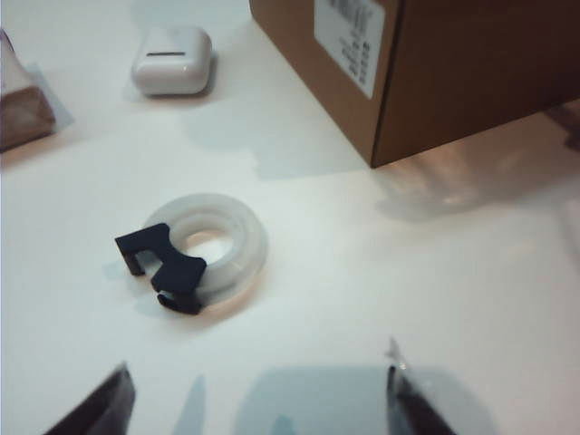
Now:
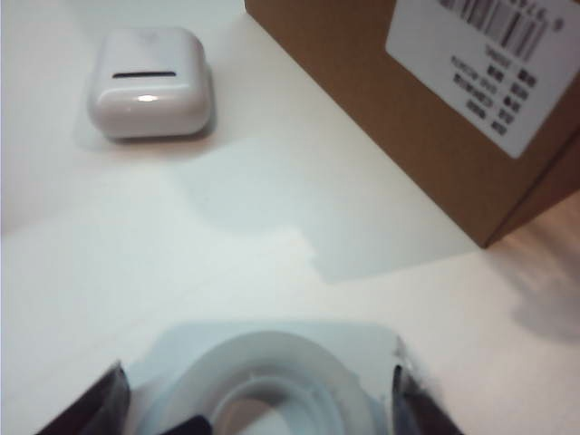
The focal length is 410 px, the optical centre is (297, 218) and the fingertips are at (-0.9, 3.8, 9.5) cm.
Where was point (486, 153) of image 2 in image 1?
[360, 98]
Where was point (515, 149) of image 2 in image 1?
[369, 93]
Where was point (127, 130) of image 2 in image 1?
[152, 89]
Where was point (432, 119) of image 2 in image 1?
[338, 80]
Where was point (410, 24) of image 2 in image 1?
[322, 18]
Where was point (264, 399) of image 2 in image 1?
[211, 232]
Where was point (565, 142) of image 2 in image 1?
[385, 84]
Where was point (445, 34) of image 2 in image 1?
[335, 24]
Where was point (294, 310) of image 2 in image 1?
[235, 190]
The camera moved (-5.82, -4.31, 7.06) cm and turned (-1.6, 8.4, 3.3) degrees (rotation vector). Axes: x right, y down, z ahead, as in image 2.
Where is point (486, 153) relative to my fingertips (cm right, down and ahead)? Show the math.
In image 1: (360, 98)
Lens distortion: small
Corrected for the turn = (360, 98) rotated by (1.6, -8.4, -3.3) degrees = (292, 85)
Shift in x = 292 - 486 = -194 px
Pixels from centre = 292 - 297 = -5 px
Depth = (focal length · move right - pixels from centre · move ahead) / shift = (410 · (-5.82) - (-5) · 7.06) / (-194) = (-2386.2 - (-35.3)) / (-194) = -2350.9 / (-194) = 12.1 cm
Right of the camera = (x - centre x) · depth / focal length = (486 - 297) · 12.1 / 410 = 5.6 cm
Down from the camera = (y - centre y) · depth / focal length = (153 - 218) · 12.1 / 410 = -1.9 cm
From the fingertips = (right, down, depth) - fingertips = (5.6, -1.9, 12.1) - (-0.9, 3.8, 9.5) = (6.5, -5.7, 2.6) cm
Between the fingers? no
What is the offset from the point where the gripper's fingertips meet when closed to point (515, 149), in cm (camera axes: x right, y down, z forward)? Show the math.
In image 1: (369, 93)
Lens distortion: small
Corrected for the turn = (369, 93) rotated by (1.6, -8.4, -3.3) degrees = (301, 80)
Shift in x = 301 - 515 = -214 px
Pixels from centre = 301 - 297 = 4 px
Depth = (focal length · move right - pixels from centre · move ahead) / shift = (410 · (-5.82) - 4 · 7.06) / (-214) = (-2386.2 - 28.24) / (-214) = -2414.44 / (-214) = 11.3 cm
Right of the camera = (x - centre x) · depth / focal length = (515 - 297) · 11.3 / 410 = 6.0 cm
Down from the camera = (y - centre y) · depth / focal length = (149 - 218) · 11.3 / 410 = -1.9 cm
From the fingertips = (right, down, depth) - fingertips = (6.0, -1.9, 11.3) - (-0.9, 3.8, 9.5) = (6.9, -5.7, 1.8) cm
Between the fingers? no
